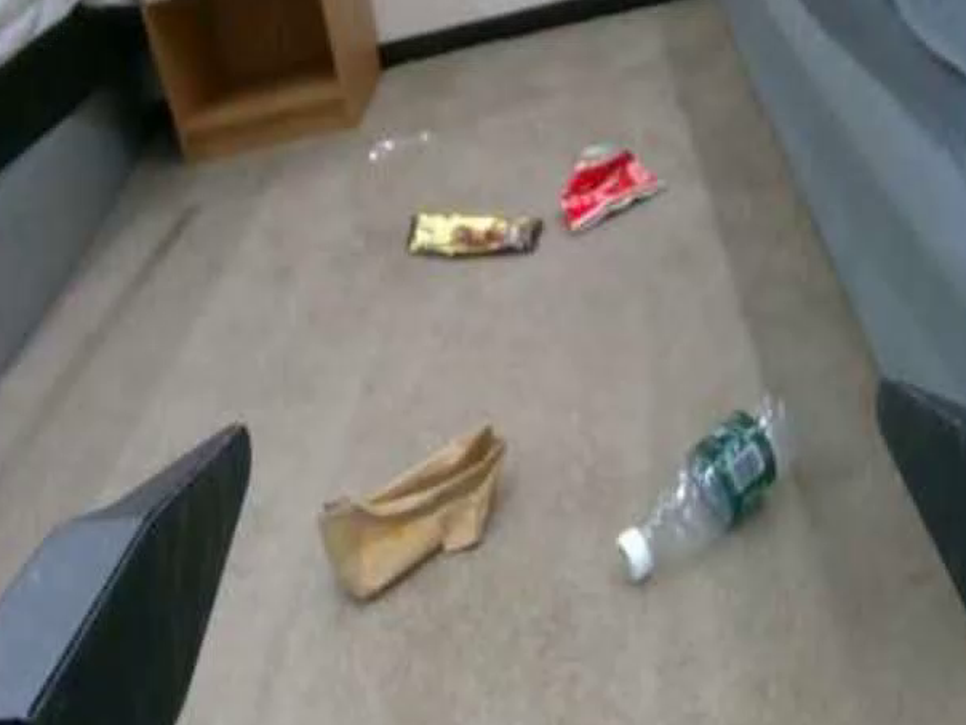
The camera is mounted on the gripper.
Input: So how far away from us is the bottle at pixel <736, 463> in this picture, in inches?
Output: around 26 inches
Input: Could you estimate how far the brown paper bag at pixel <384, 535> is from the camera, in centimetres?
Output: around 74 centimetres
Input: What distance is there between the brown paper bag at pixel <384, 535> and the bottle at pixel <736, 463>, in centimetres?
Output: around 32 centimetres
